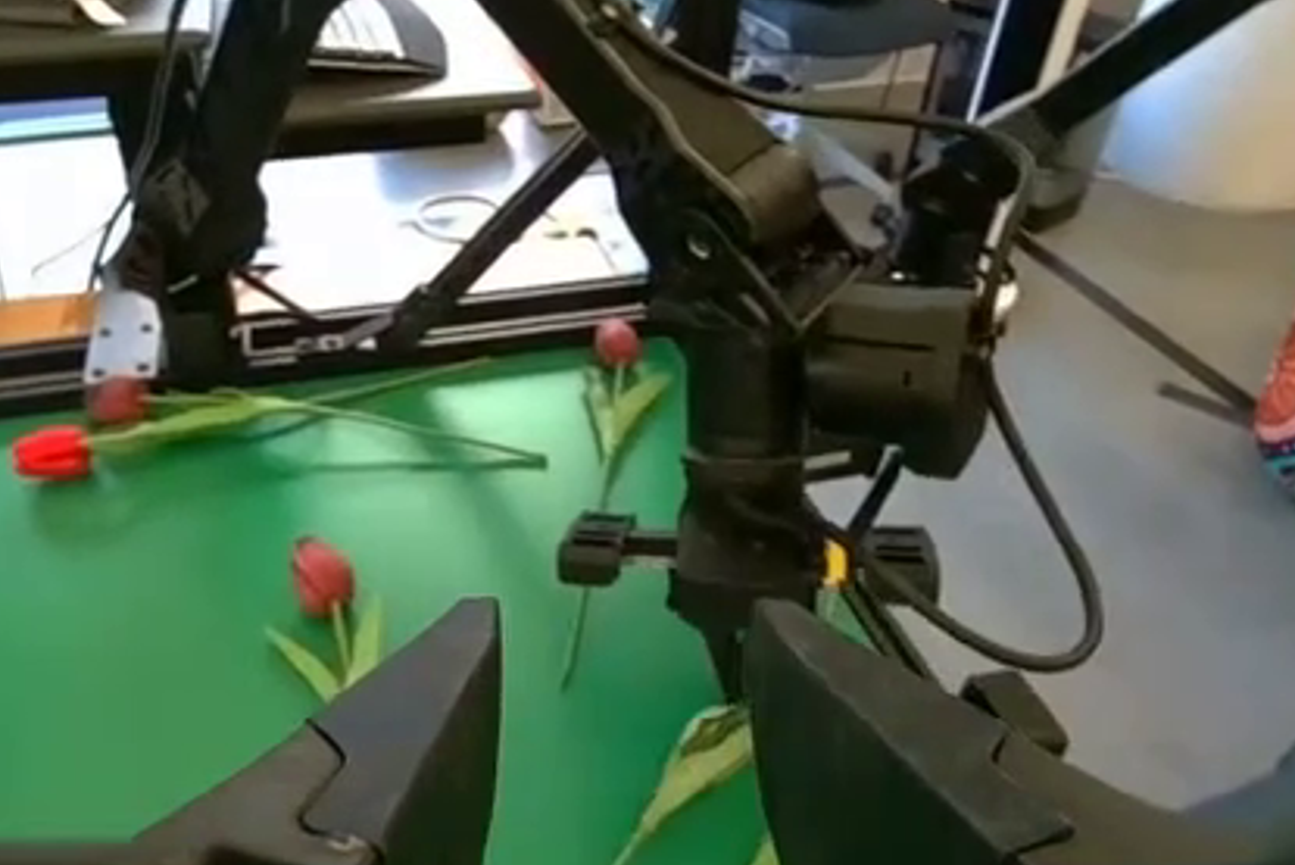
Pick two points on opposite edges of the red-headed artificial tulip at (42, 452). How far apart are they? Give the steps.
True size ≈ 4.7 cm
Opposite edges: (14, 452), (92, 452)
Size in the image = 92 − 14 = 78 px
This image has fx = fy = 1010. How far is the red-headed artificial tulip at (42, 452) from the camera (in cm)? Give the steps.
Depth = focal length × true size / size in the image = 1010 × 4.7 / 78 = 60.9 cm
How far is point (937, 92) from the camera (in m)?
2.852
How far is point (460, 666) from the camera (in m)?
0.084
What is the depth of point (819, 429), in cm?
43.9
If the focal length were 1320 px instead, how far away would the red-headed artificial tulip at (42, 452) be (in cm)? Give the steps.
Depth = focal length × true size / size in the image = 1320 × 4.7 / 78 = 79.5 cm
